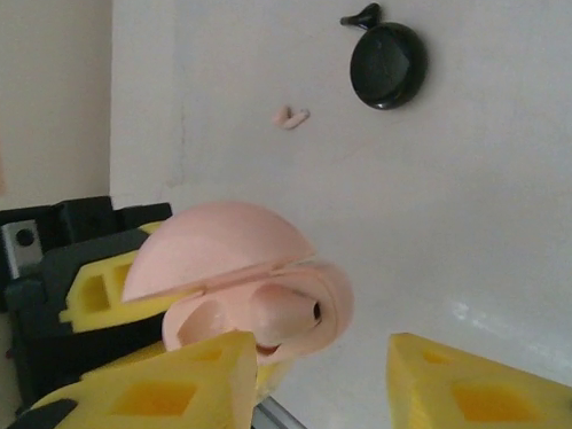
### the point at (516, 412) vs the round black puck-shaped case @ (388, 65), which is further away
The round black puck-shaped case @ (388, 65) is the farther one.

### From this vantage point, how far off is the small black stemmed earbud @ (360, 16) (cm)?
Estimated at 26.7 cm.

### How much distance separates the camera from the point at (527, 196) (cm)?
The point at (527, 196) sits about 21.4 cm away.

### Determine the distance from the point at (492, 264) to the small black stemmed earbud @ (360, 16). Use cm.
That's roughly 16.4 cm.

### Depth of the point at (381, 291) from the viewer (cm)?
It's about 29.3 cm away.

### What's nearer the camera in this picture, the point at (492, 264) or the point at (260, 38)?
That's the point at (492, 264).

